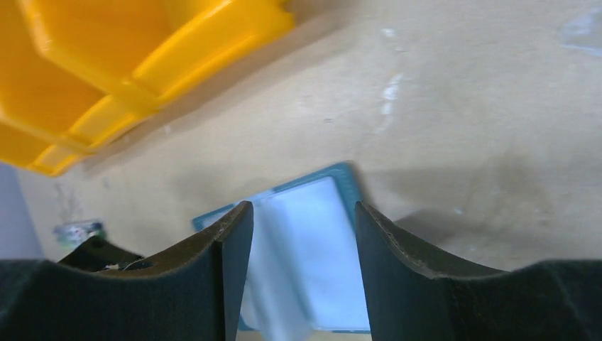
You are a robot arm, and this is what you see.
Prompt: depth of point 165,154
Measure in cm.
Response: 26.5 cm

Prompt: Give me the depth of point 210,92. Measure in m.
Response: 0.216 m

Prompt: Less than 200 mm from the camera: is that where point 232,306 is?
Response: Yes

